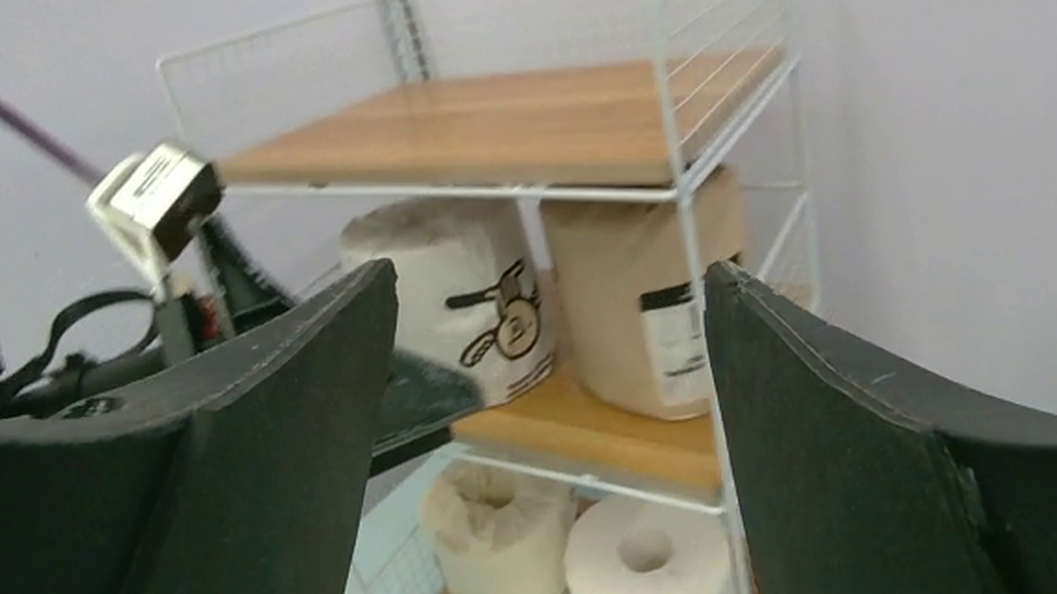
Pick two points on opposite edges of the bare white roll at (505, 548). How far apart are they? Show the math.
True size: about 9.1 cm
Opposite edges: (433, 547), (562, 549)
Apparent size = sqrt((562 - 433)^2 + (549 - 547)^2) = 129 px
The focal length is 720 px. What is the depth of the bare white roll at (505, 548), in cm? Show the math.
Distance = focal length * true size / apparent size = 720 * 9.1 / 129 = 50.8 cm
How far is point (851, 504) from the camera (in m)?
0.078
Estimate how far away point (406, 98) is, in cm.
49.9
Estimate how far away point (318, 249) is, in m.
0.699
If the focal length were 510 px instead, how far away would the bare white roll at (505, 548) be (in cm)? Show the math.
Distance = focal length * true size / apparent size = 510 * 9.1 / 129 = 36.0 cm
